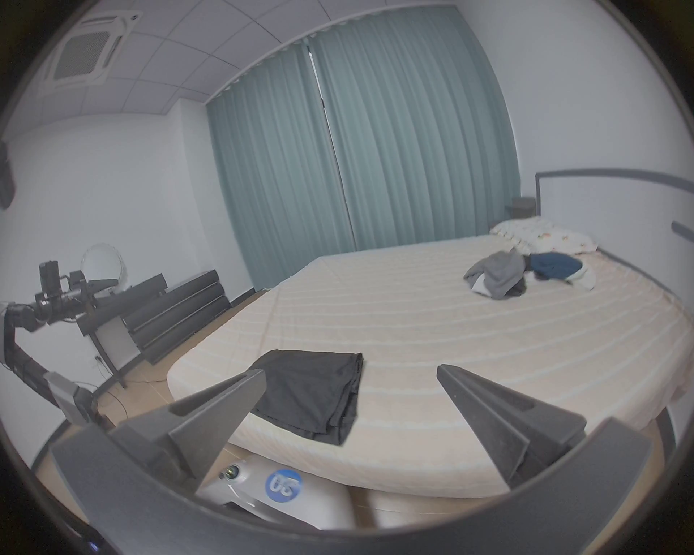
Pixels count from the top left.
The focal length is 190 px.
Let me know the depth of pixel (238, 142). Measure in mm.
About 1768 mm from the camera.
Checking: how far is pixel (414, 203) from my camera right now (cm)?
I'd estimate 159.3 cm.
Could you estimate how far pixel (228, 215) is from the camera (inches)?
Maybe 86.2 in.
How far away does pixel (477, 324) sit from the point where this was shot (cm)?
Somewhere near 45.6 cm.
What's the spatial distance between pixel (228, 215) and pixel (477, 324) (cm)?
Around 278.8 cm.
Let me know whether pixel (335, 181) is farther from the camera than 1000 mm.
Yes.
